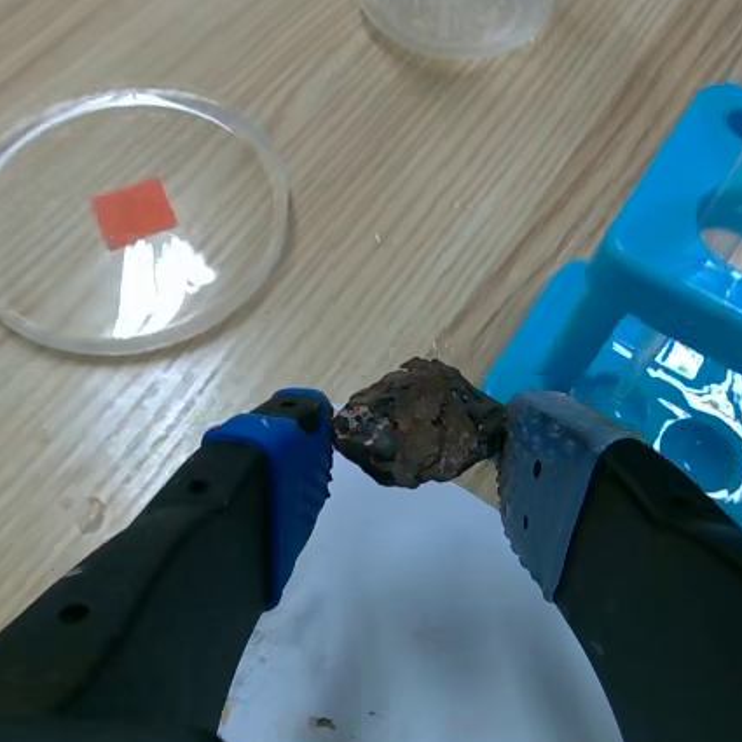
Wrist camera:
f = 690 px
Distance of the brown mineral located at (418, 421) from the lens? 122 mm
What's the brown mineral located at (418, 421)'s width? 27 mm
